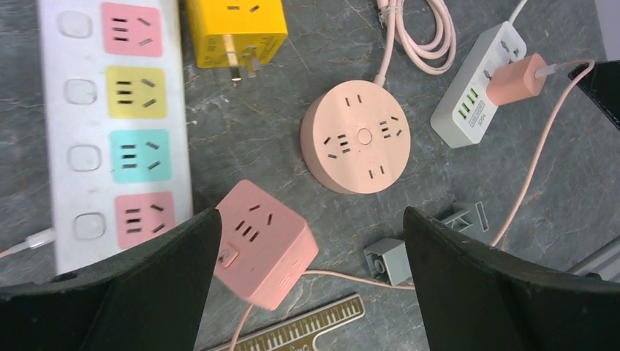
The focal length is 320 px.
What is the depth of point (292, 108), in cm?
28.1
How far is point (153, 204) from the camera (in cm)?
20.6
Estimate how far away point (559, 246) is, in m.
0.428
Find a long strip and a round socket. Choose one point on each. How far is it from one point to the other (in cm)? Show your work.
Long strip: at (51, 124), depth ~ 18.8 cm
Round socket: at (356, 136), depth ~ 27.3 cm
Gap in the image plane ~ 19.4 cm
Depth gap = 27.3 - 18.8 = 8.5 cm
Straight-line distance = sqrt(gap in the image plane**2 + depth gap**2) = sqrt(19.4**2 + 8.5**2) = 21.2 cm
